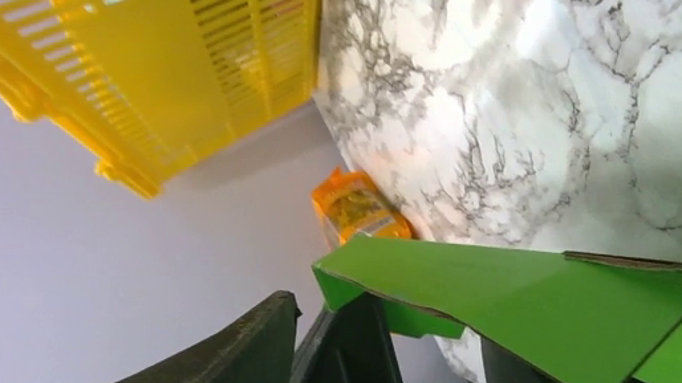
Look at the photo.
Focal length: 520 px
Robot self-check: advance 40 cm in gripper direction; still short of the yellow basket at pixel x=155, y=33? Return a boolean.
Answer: false
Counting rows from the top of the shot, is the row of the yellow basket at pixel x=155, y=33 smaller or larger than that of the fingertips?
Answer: smaller
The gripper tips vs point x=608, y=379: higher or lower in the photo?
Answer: higher
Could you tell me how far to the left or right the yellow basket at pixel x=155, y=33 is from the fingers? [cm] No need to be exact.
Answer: left: 17 cm
